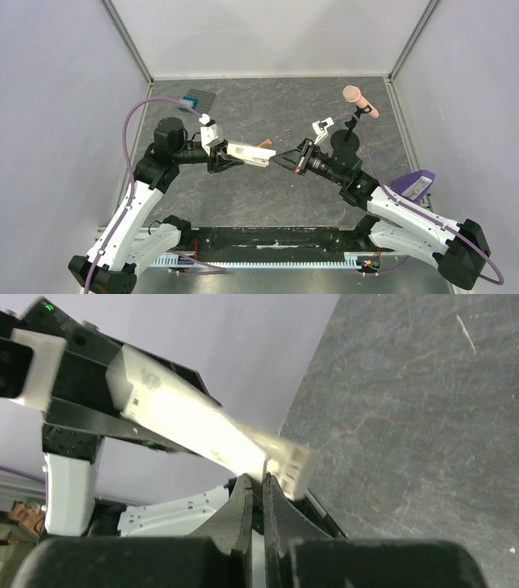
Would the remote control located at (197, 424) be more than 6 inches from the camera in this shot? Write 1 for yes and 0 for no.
1
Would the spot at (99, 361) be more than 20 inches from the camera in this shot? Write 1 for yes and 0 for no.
0
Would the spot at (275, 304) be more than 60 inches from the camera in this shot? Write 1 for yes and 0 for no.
0
